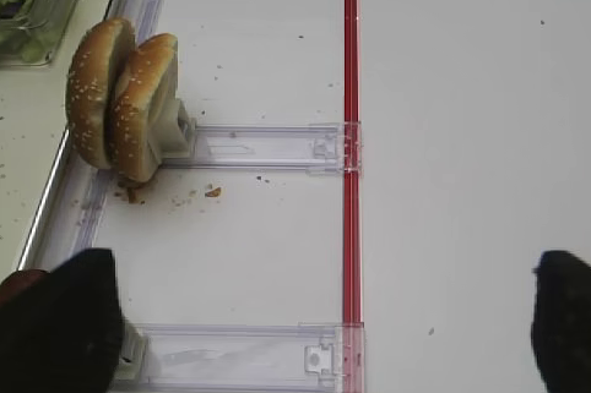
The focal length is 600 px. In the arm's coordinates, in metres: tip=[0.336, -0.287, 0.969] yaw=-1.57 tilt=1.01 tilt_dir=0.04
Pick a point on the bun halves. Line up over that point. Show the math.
Bun halves: at (123, 107)
Where the gripper would land: below the image
Offset right in the image ≈ -0.118 m
Offset up in the image ≈ 0.160 m
Image right, in the arm's axes = (cos(yaw), sin(yaw)) = (cos(-1.57), sin(-1.57)) = (0.001, -1.000)
Image up, in the arm's axes = (-sin(yaw), cos(yaw)) = (1.000, 0.001)
Move = offset right × image right + offset up × image up = -0.118 × (0.001, -1.000) + 0.160 × (1.000, 0.001) = (0.160, 0.118) m
Target = tip + move = (0.336, -0.287) + (0.160, 0.118) = (0.496, -0.169) m
Distance to move = √(0.160² + 0.118²) = 0.199 m
Lined up before moving (within 0.02 m)? 0.199 ≥ 0.02, so no
